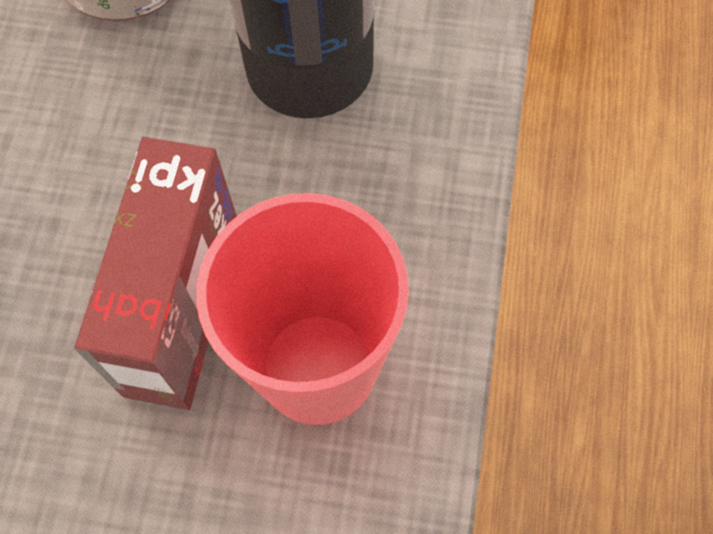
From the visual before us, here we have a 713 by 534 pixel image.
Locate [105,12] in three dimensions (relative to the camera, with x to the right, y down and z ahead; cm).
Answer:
(-11.7, -11.9, 43.7)

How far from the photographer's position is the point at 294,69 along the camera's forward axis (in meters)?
0.390

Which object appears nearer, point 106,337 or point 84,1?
point 106,337

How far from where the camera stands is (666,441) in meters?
1.239

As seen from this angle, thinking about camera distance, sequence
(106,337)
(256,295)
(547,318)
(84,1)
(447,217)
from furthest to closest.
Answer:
(547,318) > (84,1) > (447,217) > (256,295) > (106,337)

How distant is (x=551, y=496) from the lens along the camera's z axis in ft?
3.987

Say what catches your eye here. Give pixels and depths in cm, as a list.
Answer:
- box (157, 275): 32.3 cm

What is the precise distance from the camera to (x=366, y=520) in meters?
0.358

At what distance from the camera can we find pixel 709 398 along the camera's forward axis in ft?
4.136

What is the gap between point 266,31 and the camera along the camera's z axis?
1.214ft

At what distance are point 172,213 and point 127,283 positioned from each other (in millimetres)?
30

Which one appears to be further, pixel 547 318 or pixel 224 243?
pixel 547 318

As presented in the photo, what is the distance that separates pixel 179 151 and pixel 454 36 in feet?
0.535

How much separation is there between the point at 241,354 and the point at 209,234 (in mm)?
53

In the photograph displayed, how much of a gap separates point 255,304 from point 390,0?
18.3 cm

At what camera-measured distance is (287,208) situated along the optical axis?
0.311 m

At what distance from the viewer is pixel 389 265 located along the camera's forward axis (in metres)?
0.307

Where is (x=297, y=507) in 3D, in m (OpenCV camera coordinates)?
(-0.023, 0.093, 0.361)
